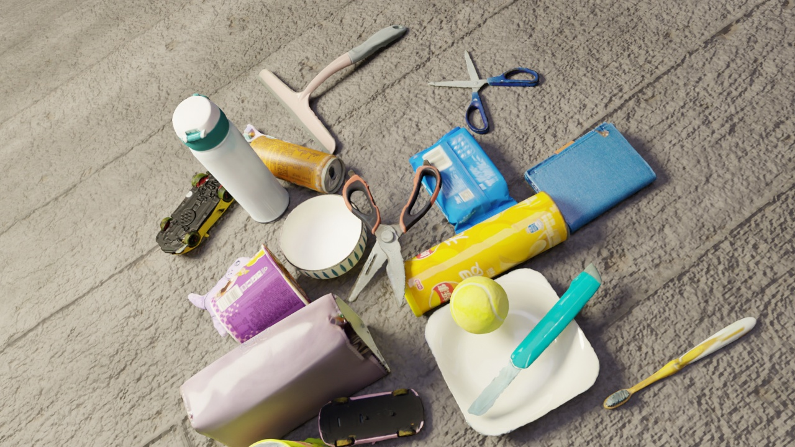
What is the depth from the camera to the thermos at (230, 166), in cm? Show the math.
Edge pixels: (180, 102), (279, 217)
Actual size across the view ≈ 20.7 cm
Apparent size = √((279 − 180)² + (217 − 102)²) = 152 px
Focal length ≈ 570 px
Distance = focal length × actual size / apparent size = 570 × 20.7 / 152 = 77.6 cm
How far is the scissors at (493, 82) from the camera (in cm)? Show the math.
Edge pixels: (471, 130), (533, 70)
Actual size across the view ≈ 13.2 cm
Apparent size = √((533 − 471)² + (130 − 70)²) = 86 px
Distance = focal length × actual size / apparent size = 570 × 13.2 / 86 = 87.5 cm
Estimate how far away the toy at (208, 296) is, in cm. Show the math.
Edge pixels: (244, 256), (221, 336)
Actual size across the view ≈ 11.5 cm
Apparent size = √((244 − 221)² + (336 − 256)²) = 83 px
Distance = focal length × actual size / apparent size = 570 × 11.5 / 83 = 79.0 cm
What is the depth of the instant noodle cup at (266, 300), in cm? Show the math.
Edge pixels: (220, 322), (288, 271)
Actual size across the view ≈ 10.8 cm
Apparent size = √((288 − 220)² + (322 − 271)²) = 85 px
Distance = focal length × actual size / apparent size = 570 × 10.8 / 85 = 72.4 cm
